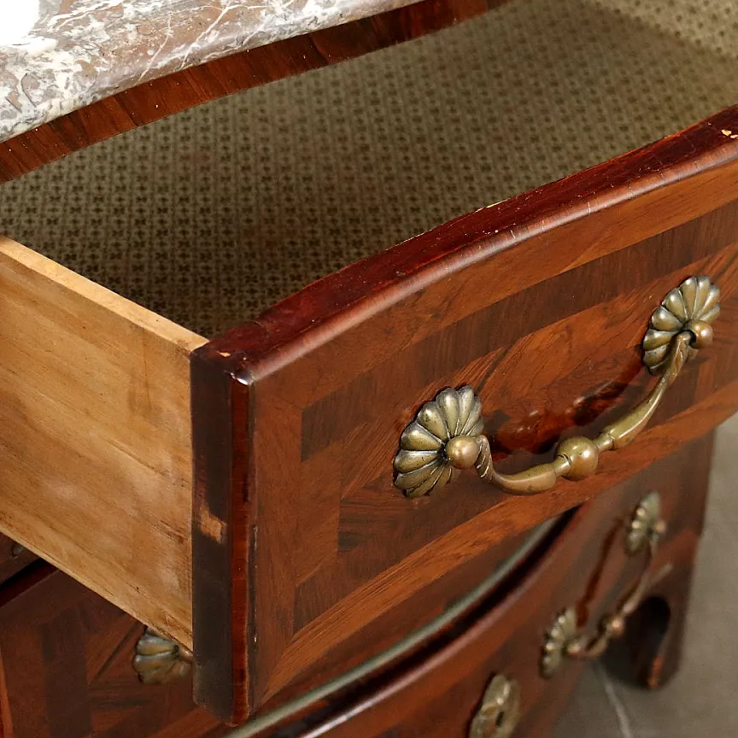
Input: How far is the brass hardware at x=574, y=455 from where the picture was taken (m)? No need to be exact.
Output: 0.95 meters.
